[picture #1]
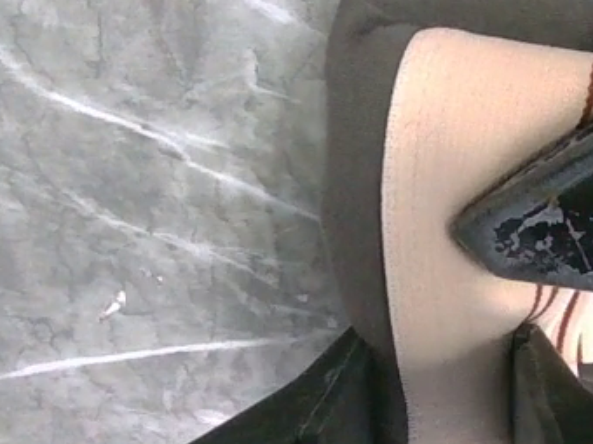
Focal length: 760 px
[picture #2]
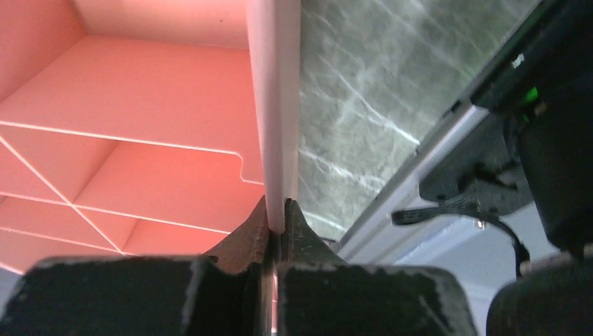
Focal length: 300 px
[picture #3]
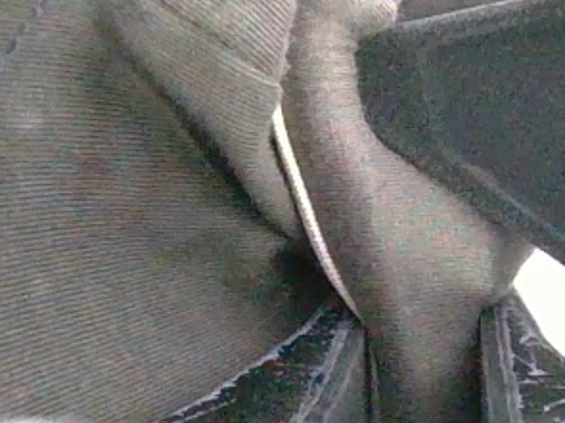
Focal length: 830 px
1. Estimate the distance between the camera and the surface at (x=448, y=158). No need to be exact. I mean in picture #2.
19 cm
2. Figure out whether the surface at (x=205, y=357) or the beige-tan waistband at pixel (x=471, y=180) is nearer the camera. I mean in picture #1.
the beige-tan waistband at pixel (x=471, y=180)
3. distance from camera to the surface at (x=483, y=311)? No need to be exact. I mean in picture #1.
12 cm
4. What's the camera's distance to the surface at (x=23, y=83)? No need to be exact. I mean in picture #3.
10 cm
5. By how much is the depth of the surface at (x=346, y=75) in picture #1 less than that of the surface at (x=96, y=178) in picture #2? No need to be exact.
5 cm
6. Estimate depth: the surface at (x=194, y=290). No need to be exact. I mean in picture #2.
3 cm
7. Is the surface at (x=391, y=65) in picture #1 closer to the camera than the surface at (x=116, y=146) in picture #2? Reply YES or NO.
YES
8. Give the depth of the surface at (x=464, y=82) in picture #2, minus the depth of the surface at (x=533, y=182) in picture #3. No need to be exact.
4 cm
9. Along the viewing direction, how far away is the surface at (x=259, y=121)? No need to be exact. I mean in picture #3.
11 cm
